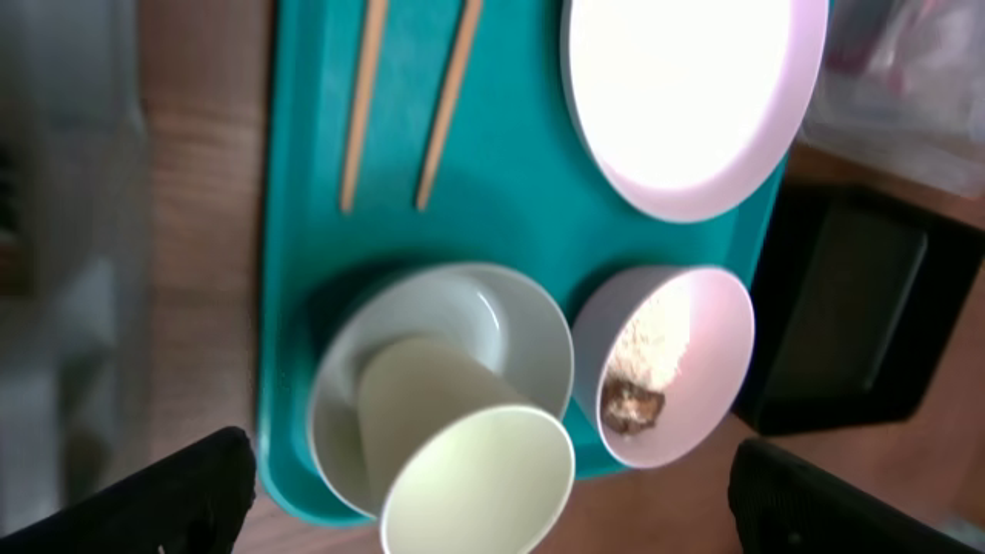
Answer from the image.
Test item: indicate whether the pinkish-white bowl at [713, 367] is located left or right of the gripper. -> Right.
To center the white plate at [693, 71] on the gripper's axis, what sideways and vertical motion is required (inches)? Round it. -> Right: 4 inches, up: 2 inches.
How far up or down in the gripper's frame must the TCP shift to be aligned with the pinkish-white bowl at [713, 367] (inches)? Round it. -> Down: 5 inches.
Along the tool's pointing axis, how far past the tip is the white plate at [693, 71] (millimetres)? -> 227 millimetres.
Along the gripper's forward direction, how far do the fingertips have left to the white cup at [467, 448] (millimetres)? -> 55 millimetres.
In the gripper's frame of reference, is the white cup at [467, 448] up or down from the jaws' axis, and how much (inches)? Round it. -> Down: 2 inches.
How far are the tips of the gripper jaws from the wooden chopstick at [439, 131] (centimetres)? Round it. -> 16 centimetres.
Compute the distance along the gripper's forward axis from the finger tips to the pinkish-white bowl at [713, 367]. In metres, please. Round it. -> 0.19 metres.
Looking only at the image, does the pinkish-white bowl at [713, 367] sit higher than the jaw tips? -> Yes.
